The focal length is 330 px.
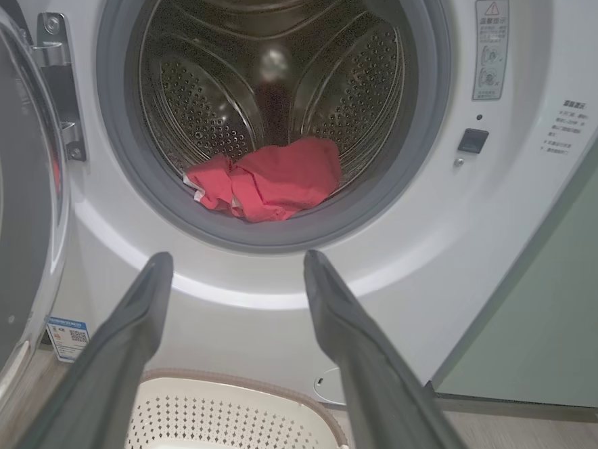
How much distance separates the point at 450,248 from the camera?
40.6 cm

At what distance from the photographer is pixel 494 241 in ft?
1.321

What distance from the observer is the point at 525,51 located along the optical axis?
0.316 m

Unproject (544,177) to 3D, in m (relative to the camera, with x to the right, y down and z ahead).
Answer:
(0.243, -0.046, 0.364)

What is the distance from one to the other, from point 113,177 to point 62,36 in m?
0.147

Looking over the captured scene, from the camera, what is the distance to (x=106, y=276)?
418 mm

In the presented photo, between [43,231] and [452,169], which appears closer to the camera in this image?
[43,231]

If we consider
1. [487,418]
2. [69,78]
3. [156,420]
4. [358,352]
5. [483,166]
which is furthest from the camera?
[487,418]

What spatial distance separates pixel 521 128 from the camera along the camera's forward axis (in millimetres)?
345

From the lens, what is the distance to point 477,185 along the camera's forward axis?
383 mm

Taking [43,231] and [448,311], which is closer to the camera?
[43,231]

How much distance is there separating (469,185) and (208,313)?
1.180 ft

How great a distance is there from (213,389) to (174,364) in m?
0.116

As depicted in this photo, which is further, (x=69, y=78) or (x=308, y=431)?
(x=308, y=431)

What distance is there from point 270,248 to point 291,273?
48mm

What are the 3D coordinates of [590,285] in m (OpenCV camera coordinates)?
(0.373, 0.079, 0.465)

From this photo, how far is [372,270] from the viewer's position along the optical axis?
43.9cm

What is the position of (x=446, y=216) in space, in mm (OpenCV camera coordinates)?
(164, -9, 402)

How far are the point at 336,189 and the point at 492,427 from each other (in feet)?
1.877

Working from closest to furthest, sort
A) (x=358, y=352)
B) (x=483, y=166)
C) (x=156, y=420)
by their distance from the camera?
1. (x=358, y=352)
2. (x=483, y=166)
3. (x=156, y=420)

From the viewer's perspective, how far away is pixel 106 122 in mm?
332

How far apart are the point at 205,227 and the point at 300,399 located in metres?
0.265

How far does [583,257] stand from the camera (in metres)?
0.440
